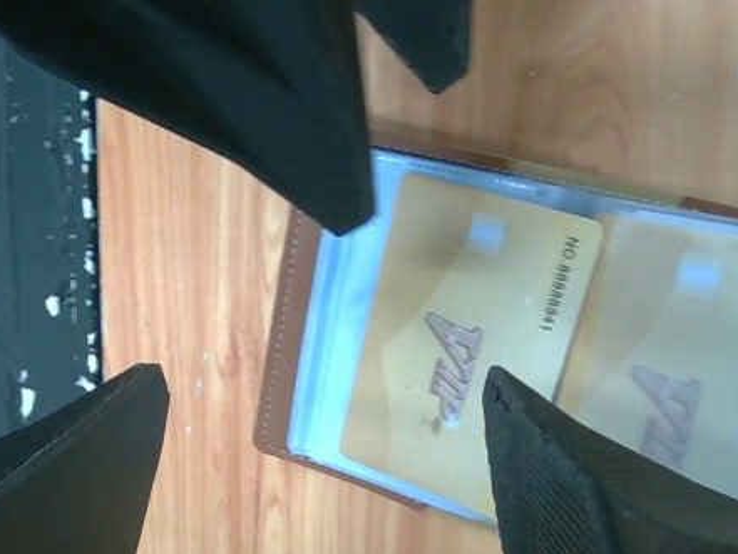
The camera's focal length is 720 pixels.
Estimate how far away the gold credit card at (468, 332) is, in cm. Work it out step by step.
Physical size ≈ 8.3 cm
Edges: (425, 490), (505, 197)
Apparent size = √((505 - 425)² + (490 - 197)²) = 304 px
Distance = focal length × physical size / apparent size = 720 × 8.3 / 304 = 19.7 cm
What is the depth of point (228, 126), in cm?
13.6
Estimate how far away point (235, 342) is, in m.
0.241
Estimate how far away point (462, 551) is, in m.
0.215
